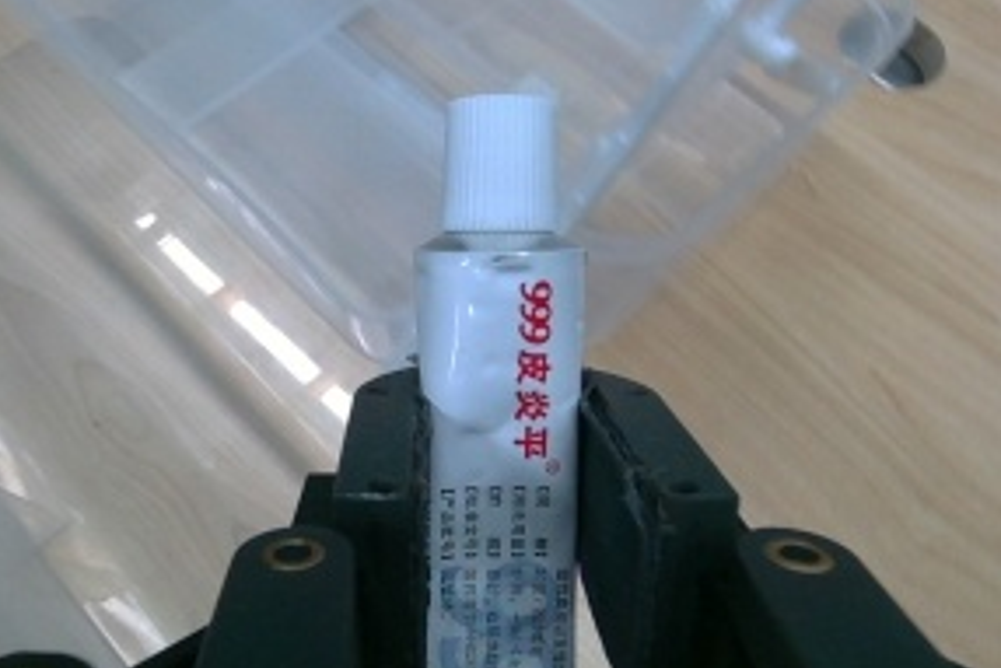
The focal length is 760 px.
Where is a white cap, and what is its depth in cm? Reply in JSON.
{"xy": [498, 131], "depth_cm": 9.5}
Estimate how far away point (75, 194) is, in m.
0.338
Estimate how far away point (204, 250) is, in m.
0.328
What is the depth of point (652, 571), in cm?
7.5
